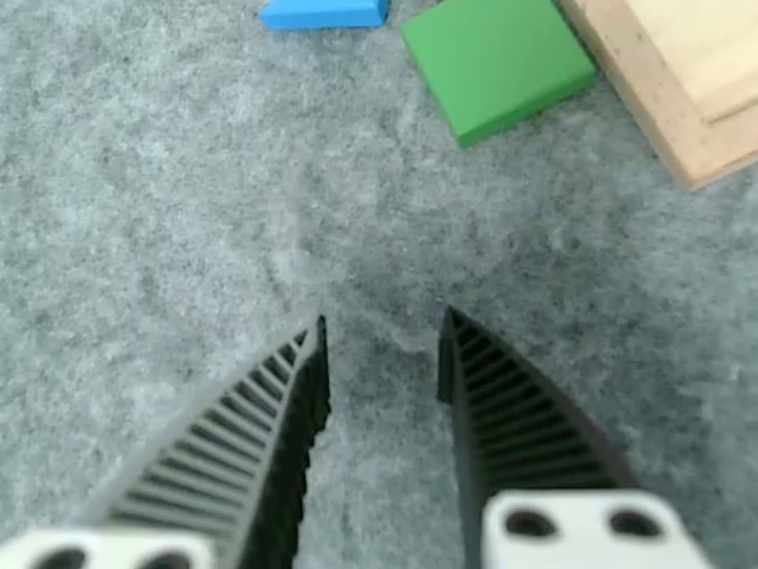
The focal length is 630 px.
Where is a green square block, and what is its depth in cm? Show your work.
Location: (494, 49)
Edge pixels: (431, 88), (562, 19)
Apparent size = sqrt((562 - 431)^2 + (88 - 19)^2) = 148 px
Actual size: about 3.3 cm
Depth = focal length * actual size / apparent size = 630 * 3.3 / 148 = 14.0 cm
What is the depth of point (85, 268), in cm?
16.6
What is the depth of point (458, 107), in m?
0.145
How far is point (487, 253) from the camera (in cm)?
14.1
